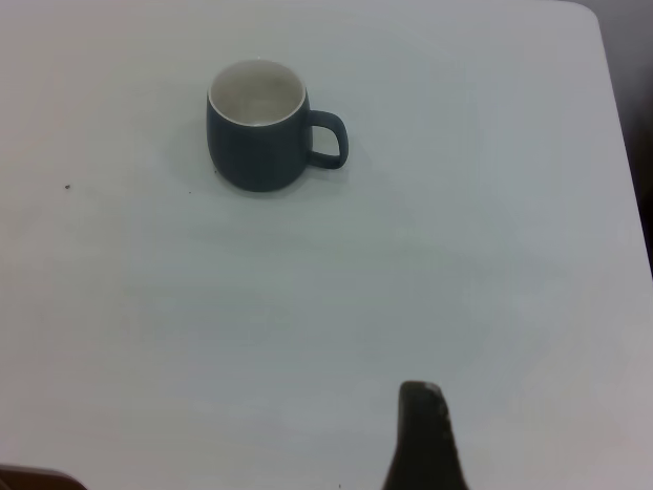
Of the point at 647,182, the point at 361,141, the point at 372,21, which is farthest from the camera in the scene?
the point at 647,182

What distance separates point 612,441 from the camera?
18.45 inches

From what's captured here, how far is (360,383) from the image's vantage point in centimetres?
48.6

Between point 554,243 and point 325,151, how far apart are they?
22.1cm

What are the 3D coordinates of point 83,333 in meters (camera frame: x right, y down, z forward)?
(-0.191, 0.069, 0.502)

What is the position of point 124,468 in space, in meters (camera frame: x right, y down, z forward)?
(-0.142, 0.157, 0.448)

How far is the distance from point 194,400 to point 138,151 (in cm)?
25.2

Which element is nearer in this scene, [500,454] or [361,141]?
[500,454]

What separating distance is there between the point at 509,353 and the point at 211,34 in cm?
44.9

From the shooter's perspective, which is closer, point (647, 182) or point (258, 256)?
point (258, 256)

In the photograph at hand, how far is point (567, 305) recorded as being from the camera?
0.527 meters

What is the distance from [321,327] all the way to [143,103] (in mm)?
299

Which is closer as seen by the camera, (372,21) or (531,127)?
(531,127)

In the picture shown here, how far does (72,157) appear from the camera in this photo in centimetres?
59.4

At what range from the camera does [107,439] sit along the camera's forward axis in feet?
1.503

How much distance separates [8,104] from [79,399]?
32.2cm

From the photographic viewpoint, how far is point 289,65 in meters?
0.668

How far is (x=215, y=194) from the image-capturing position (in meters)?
0.577

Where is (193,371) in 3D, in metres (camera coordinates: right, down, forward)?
(-0.101, 0.097, 0.487)

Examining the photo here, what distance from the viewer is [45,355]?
0.491 m

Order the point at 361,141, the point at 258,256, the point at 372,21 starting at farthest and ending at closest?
the point at 372,21 > the point at 361,141 > the point at 258,256

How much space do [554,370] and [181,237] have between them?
32.3 centimetres

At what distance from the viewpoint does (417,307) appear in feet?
1.711
